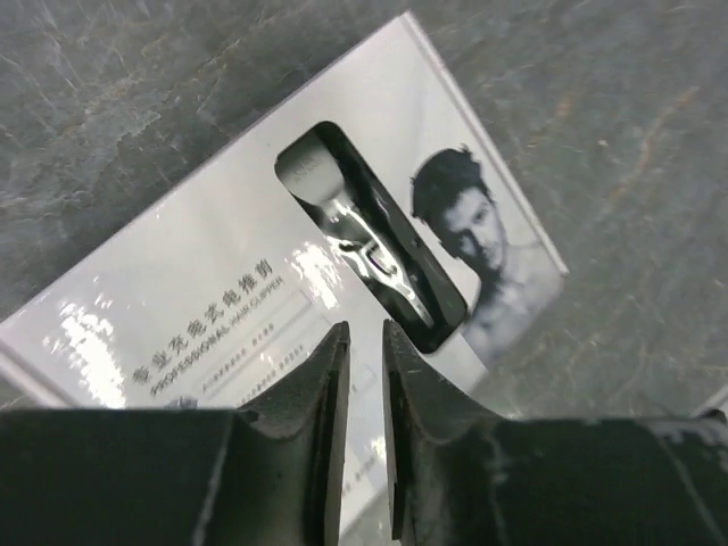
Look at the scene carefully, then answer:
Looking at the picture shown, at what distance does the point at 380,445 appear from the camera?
10.66 inches

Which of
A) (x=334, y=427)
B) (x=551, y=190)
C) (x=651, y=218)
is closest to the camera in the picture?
(x=334, y=427)

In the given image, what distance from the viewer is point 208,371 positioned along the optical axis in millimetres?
226

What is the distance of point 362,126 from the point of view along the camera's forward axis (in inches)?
9.75

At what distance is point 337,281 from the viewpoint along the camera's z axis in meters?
0.25

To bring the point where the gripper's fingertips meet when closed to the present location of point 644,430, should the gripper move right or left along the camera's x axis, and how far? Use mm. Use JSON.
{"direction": "right", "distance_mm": 23}

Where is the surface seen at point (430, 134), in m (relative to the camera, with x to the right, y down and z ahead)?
(0.036, -0.083, 0.265)

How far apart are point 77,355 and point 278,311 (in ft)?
0.31

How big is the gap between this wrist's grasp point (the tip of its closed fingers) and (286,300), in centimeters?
10.0

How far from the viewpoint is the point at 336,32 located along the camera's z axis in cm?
29.8

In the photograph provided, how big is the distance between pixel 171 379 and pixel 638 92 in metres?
0.46

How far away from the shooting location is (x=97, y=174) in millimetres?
251

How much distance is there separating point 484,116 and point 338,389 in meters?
0.31

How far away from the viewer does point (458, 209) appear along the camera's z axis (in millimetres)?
277

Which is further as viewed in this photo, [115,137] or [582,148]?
[582,148]

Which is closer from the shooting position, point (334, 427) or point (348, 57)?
point (334, 427)

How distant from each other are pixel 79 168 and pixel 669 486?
0.29 metres

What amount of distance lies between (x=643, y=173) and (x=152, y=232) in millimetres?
438

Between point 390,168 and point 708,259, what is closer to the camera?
point 390,168

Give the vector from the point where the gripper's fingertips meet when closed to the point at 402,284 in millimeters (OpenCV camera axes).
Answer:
(21, -12, 121)

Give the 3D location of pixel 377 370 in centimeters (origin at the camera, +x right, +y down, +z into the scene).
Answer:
(0.4, 5.7, 26.5)

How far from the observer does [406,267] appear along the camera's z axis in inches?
10.63

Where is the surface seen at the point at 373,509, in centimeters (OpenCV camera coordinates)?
(0.2, 18.1, 34.3)

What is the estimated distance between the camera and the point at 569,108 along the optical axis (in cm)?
38.6

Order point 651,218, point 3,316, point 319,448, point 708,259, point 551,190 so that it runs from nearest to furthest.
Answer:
point 319,448
point 3,316
point 551,190
point 651,218
point 708,259

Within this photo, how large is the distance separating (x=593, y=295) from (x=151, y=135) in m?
0.39

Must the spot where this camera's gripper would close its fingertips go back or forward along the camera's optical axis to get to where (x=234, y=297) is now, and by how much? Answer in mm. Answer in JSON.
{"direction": "forward", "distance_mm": 79}
